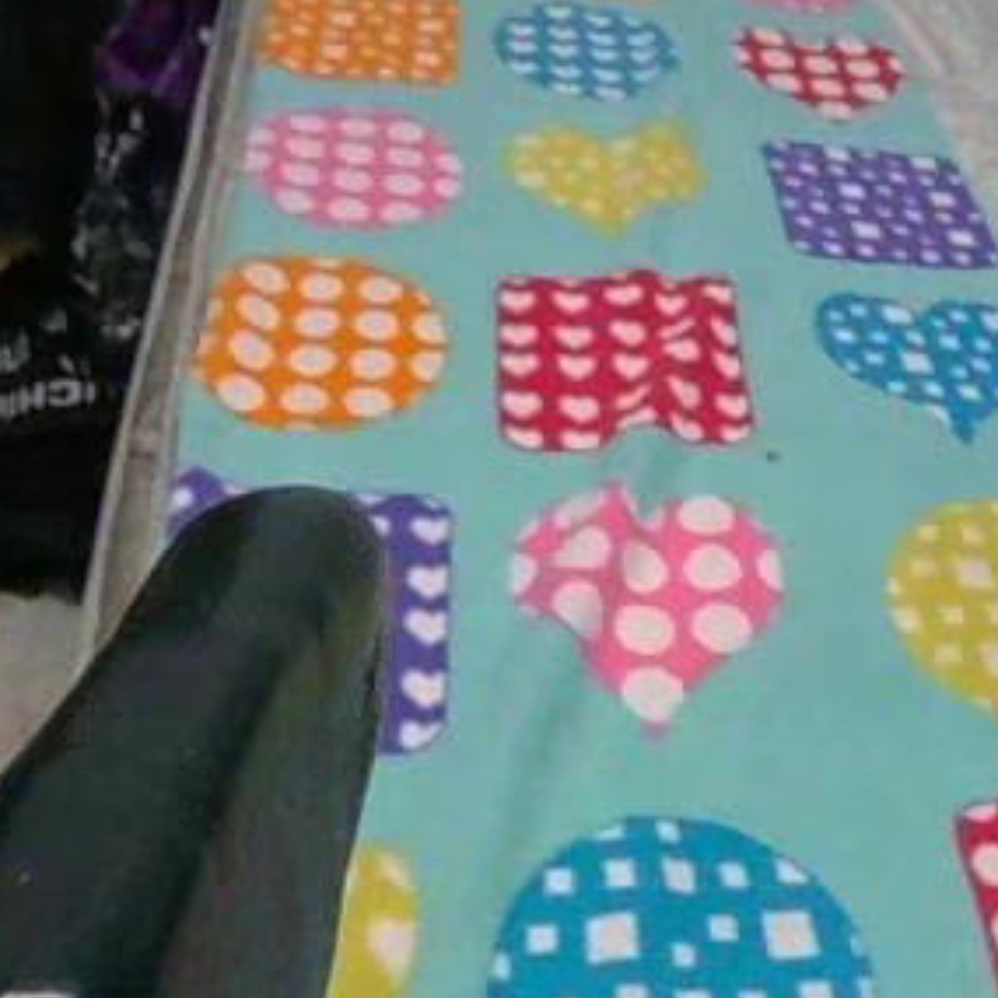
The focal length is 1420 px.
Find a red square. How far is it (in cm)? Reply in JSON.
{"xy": [604, 355], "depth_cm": 70.8}
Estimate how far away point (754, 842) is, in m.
0.508
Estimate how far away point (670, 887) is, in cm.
48.8
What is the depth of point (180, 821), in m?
0.064
